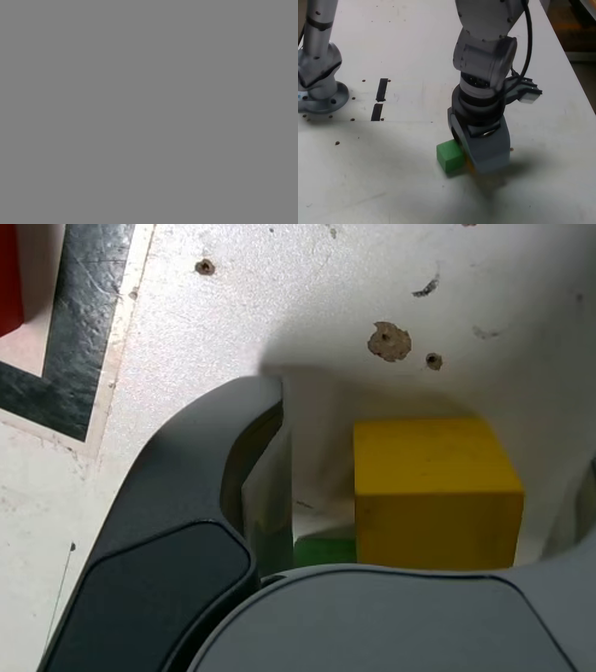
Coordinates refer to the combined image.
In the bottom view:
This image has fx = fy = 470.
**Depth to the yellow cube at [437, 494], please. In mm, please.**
112 millimeters

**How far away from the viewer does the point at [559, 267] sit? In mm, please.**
122 millimeters

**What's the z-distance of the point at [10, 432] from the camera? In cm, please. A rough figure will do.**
16 centimeters

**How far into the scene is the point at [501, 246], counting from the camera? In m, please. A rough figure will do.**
0.12 meters

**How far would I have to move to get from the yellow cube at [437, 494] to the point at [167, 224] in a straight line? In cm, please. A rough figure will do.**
10 centimeters

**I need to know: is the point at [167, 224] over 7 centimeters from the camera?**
Yes

